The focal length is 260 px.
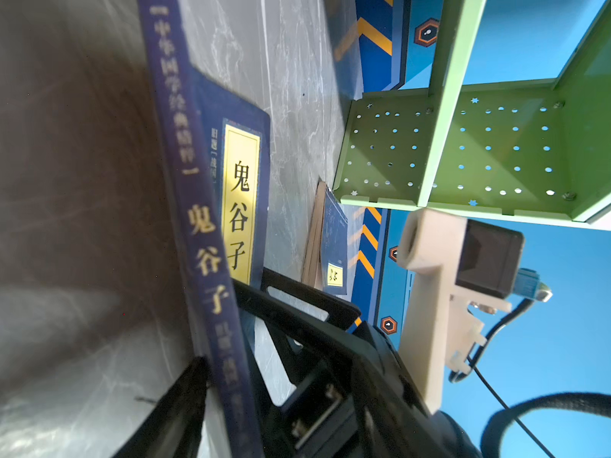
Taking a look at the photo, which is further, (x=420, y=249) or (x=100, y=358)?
(x=420, y=249)

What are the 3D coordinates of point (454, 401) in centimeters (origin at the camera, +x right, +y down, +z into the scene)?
(35.8, 39.2, 67.0)

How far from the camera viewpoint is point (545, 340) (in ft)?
2.185

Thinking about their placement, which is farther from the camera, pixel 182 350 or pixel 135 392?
pixel 182 350

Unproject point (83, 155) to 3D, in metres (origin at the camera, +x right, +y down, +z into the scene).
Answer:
(-0.073, -0.023, 0.077)

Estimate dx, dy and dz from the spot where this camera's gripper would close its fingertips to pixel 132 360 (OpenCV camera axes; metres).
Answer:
(-0.064, 0.004, 0.010)

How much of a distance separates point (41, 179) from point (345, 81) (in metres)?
0.402

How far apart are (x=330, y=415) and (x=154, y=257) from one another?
9.5 cm

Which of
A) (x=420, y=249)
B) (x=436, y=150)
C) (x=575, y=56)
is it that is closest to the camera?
(x=420, y=249)

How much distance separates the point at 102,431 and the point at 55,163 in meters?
0.097

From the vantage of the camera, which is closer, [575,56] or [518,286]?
[518,286]

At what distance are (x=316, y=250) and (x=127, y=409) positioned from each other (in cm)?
23.3

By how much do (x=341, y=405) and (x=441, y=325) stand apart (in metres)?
0.058

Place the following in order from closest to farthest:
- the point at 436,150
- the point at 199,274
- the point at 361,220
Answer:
the point at 199,274
the point at 436,150
the point at 361,220

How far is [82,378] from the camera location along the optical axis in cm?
8.6

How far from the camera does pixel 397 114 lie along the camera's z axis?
429mm

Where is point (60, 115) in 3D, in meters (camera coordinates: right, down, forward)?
(-0.074, -0.032, 0.070)

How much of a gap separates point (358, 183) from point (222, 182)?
29.5cm

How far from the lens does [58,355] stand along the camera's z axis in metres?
0.077

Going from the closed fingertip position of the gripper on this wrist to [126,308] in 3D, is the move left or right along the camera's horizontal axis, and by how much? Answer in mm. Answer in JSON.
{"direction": "left", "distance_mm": 63}

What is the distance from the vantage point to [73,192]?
76 millimetres

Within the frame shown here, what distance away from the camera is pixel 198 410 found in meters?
0.078

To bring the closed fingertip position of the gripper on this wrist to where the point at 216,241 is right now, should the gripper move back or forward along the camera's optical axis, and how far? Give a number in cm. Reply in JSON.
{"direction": "back", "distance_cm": 2.8}

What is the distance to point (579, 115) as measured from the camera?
0.333 meters

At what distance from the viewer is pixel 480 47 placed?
1.483ft

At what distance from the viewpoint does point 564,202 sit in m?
0.322

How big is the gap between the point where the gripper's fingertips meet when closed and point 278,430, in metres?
0.032
